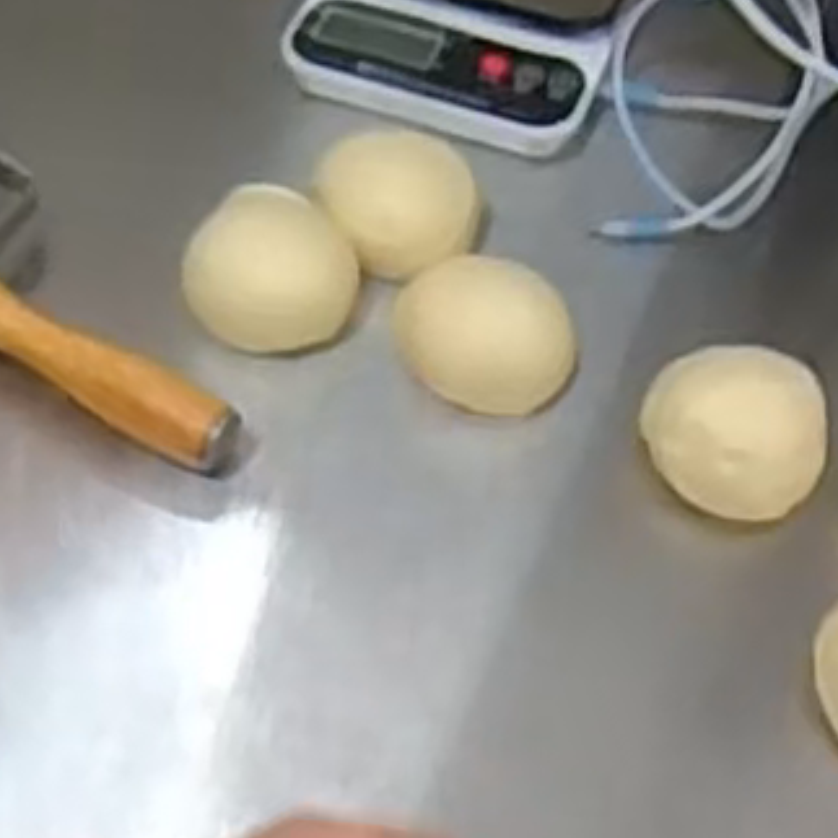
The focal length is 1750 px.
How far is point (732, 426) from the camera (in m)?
0.592
